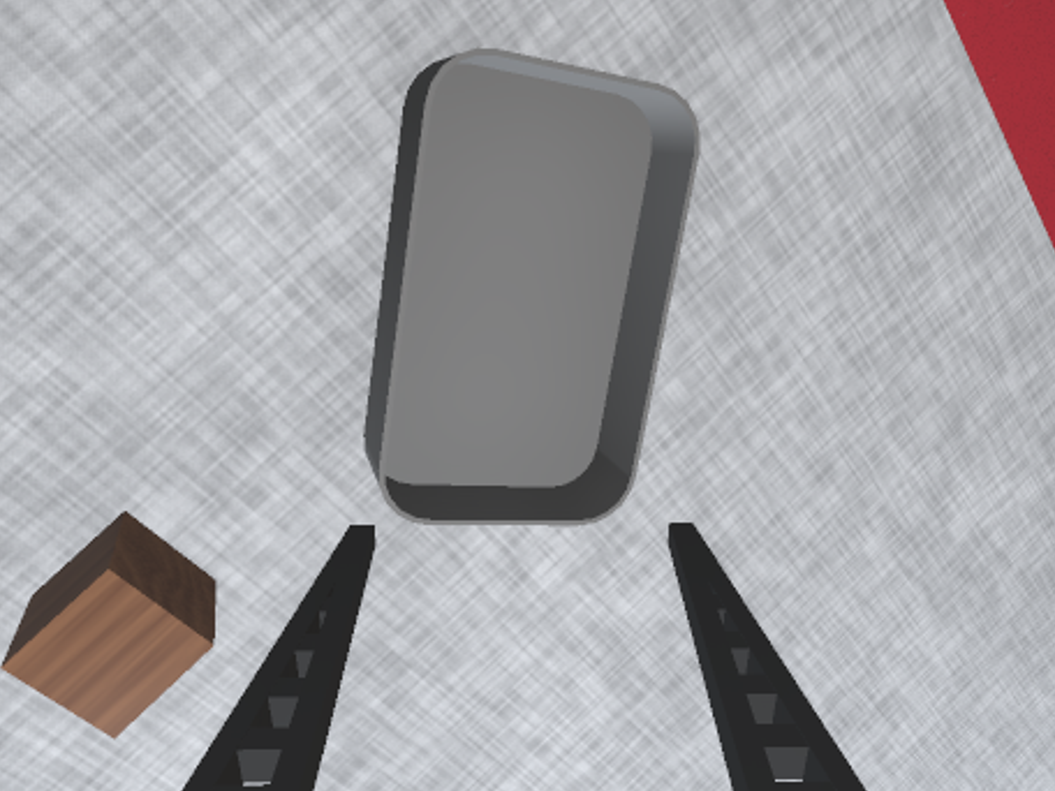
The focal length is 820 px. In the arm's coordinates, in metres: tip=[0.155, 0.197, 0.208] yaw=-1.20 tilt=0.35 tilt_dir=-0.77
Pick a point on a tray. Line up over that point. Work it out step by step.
Tray: at (526, 290)
Going straight down, the gripper lands at: (373, 327)
Offset right in the image ~ 0.057 m
Offset up in the image ~ 0.010 m
Image right, in the arm's axes = (cos(yaw), sin(yaw)) = (cos(-1.20), sin(-1.20)) = (0.362, -0.932)
Image up, in the arm's axes = (-sin(yaw), cos(yaw)) = (0.932, 0.362)
Move = offset right * image right + offset up * image up = 0.057 * (0.362, -0.932) + 0.010 * (0.932, 0.362) = (0.030, -0.050) m
New position = tip + move = (0.155, 0.197) + (0.030, -0.050) = (0.185, 0.147) m
Length of the move = sqrt(0.030**2 + (-0.050)**2) = 0.058 m
Lined up before the move (within 0.02 m)? 0.058 >= 0.02, so no
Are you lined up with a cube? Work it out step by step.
Cube: at (114, 625)
Going straight down, the gripper lands at: (373, 327)
Offset right in the image ~ -0.089 m
Offset up in the image ~ -0.077 m
Image right, in the arm's axes = (cos(yaw), sin(yaw)) = (cos(-1.20), sin(-1.20)) = (0.362, -0.932)
Image up, in the arm's axes = (-sin(yaw), cos(yaw)) = (0.932, 0.362)
Move = offset right * image right + offset up * image up = -0.089 * (0.362, -0.932) + (-0.077) * (0.932, 0.362) = (-0.104, 0.055) m
New position = tip + move = (0.155, 0.197) + (-0.104, 0.055) = (0.051, 0.252) m
Length of the move = sqrt((-0.104)**2 + 0.055**2) = 0.118 m
Lined up (within 0.02 m)? 0.118 >= 0.02, so no
